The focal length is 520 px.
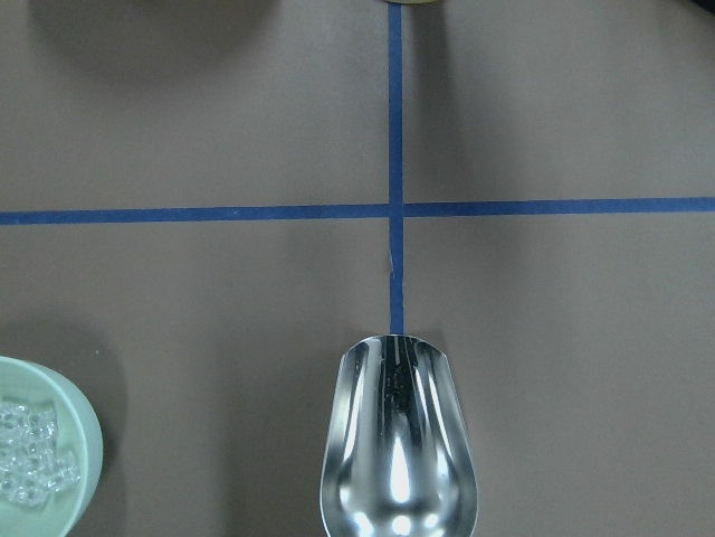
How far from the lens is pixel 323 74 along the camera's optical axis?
38.7cm

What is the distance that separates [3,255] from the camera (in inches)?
15.44

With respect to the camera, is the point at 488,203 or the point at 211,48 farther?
the point at 211,48

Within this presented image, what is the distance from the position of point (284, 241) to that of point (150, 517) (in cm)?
21.9

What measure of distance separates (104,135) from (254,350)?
0.659 ft

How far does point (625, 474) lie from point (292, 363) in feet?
0.789

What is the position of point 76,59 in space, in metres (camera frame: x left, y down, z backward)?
(0.220, -0.161, -0.402)

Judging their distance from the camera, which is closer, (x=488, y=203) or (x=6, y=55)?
(x=488, y=203)

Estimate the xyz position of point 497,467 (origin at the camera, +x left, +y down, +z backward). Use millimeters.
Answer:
(-96, 138, -357)

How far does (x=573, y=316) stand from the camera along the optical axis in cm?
36.0

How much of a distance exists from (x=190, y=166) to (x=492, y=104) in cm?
22.8

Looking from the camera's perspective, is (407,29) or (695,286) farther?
(407,29)

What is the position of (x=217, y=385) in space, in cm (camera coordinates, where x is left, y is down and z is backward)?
(10.2, 8.6, -37.3)

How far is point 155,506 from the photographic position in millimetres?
369

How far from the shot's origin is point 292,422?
367 millimetres

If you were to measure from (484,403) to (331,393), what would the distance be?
0.107m

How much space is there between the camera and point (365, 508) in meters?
0.319

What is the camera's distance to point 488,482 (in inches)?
14.06

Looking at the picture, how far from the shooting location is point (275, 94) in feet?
1.274

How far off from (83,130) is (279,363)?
0.234 metres

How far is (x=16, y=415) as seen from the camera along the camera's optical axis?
1.222ft
